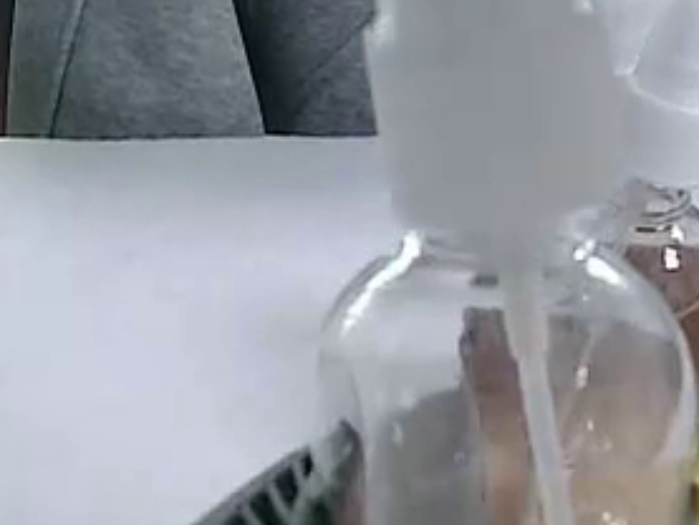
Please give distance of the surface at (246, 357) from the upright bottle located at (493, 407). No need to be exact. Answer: About 29 centimetres, straight-line.
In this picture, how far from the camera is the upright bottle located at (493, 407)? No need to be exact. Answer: 11 centimetres from the camera.
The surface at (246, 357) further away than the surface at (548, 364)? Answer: Yes
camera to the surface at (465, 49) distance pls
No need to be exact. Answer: 11 centimetres.
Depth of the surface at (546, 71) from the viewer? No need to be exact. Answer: Looks like 11 centimetres.
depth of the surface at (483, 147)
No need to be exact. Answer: About 11 centimetres from the camera.
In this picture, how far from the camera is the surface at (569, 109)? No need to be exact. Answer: Roughly 11 centimetres.
